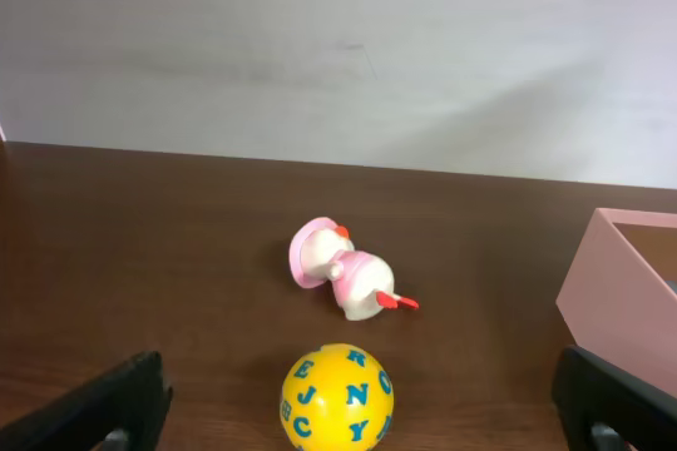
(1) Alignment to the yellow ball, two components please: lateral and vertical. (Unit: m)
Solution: Translate 0.015 metres left and 0.110 metres down.
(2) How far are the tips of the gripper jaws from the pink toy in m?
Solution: 0.257 metres in a straight line.
